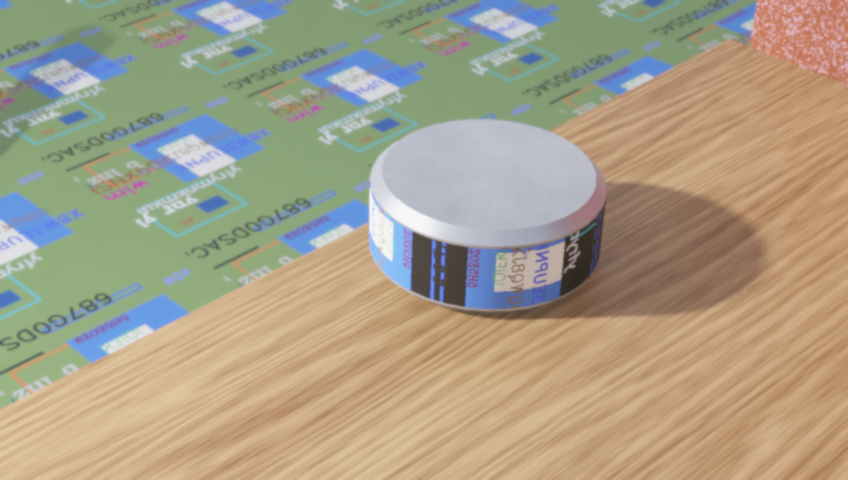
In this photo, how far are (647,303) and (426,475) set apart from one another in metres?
0.121

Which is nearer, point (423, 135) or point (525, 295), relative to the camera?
point (525, 295)

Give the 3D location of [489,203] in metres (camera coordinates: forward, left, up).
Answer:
(0.518, -0.023, 0.013)

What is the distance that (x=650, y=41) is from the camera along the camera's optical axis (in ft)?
7.716

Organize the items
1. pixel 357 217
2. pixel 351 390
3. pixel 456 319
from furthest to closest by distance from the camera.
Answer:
pixel 357 217 → pixel 456 319 → pixel 351 390

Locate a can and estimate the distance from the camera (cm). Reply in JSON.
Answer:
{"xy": [486, 215], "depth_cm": 51.1}

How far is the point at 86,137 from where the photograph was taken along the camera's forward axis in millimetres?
2047

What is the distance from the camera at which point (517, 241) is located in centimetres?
50.4

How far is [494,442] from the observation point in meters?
0.467

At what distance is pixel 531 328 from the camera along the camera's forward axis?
517 mm

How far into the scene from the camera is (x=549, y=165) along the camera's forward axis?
541 mm

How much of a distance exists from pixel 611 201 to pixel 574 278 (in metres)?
0.072

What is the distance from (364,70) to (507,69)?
0.708ft

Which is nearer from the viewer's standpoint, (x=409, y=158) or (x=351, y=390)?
(x=351, y=390)

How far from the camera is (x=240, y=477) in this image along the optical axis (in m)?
0.450

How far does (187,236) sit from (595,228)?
4.501ft

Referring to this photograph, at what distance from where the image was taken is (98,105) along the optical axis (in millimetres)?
2124

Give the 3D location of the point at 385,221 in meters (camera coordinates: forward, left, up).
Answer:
(0.522, 0.013, 0.006)
